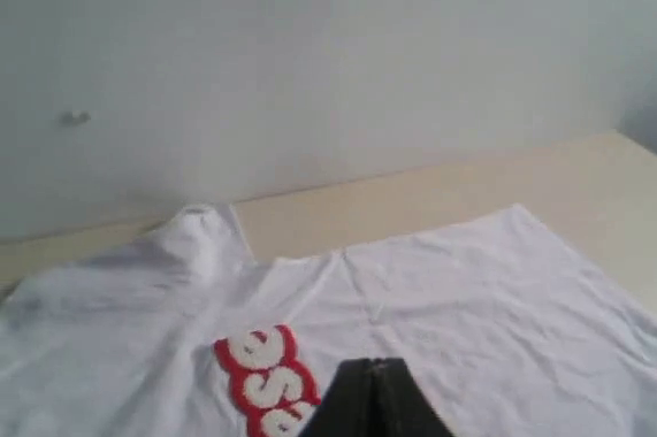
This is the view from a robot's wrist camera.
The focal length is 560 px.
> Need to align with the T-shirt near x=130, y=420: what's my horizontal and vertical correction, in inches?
You'd go 6.7 inches to the left and 7.4 inches down.
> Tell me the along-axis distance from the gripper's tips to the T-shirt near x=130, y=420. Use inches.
The T-shirt near x=130, y=420 is 9.6 inches ahead.
